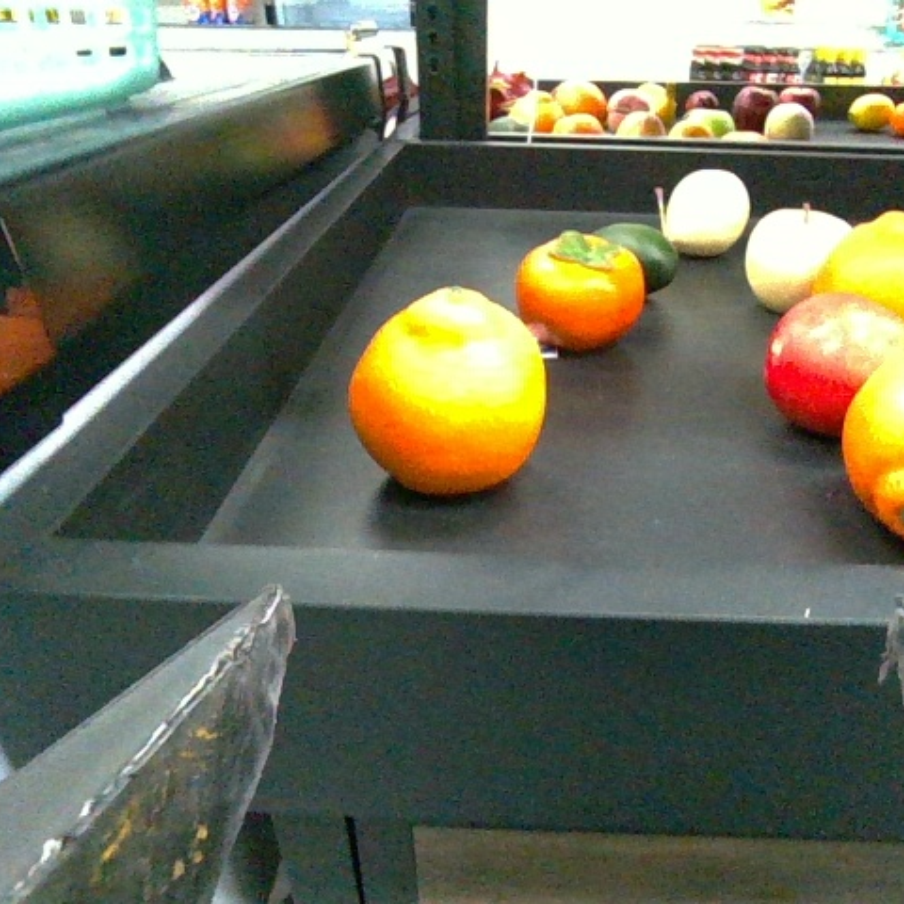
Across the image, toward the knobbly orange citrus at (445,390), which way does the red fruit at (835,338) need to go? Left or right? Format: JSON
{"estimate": "left"}
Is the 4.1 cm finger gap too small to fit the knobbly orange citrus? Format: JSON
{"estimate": true}
